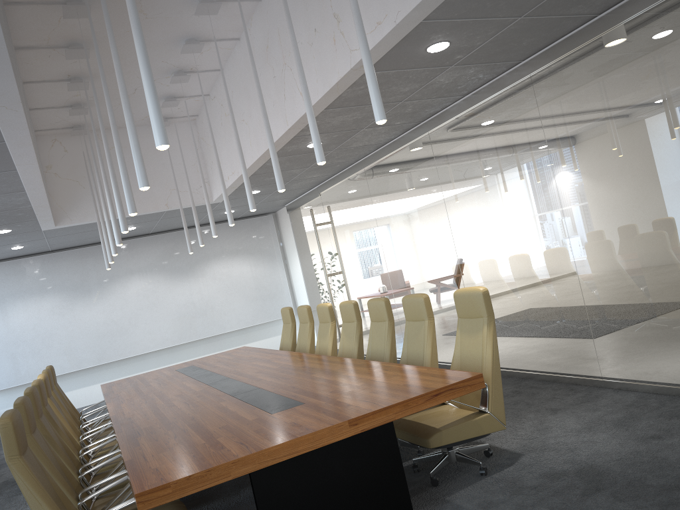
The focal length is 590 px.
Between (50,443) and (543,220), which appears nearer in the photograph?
(50,443)

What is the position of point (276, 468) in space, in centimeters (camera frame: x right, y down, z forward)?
(-39, 130, 358)

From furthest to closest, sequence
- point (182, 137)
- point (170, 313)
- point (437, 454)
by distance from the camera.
1. point (170, 313)
2. point (182, 137)
3. point (437, 454)

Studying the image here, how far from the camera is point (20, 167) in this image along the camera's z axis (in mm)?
5823

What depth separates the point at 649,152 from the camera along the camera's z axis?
5134 millimetres

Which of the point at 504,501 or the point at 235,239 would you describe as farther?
the point at 235,239

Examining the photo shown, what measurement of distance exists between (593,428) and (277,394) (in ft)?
8.88

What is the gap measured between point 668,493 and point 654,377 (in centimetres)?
212

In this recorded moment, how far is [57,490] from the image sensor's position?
12.6 feet

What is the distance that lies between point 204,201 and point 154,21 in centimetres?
423

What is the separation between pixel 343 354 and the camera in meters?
7.26

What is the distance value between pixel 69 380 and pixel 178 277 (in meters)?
3.04

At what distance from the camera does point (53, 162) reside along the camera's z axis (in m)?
9.59

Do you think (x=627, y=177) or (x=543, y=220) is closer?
(x=627, y=177)

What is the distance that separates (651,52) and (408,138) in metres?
3.85

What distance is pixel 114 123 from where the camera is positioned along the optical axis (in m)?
4.91

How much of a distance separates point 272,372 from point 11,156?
3.27m

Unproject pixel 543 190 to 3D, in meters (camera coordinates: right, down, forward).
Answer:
(2.19, -0.70, 6.33)

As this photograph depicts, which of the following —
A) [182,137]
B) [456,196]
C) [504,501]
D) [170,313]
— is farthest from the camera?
[170,313]

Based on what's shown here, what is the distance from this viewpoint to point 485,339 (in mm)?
4837

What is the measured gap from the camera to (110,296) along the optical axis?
41.0ft

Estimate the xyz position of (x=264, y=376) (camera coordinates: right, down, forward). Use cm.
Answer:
(-78, 126, 607)

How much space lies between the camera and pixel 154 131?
10.0ft
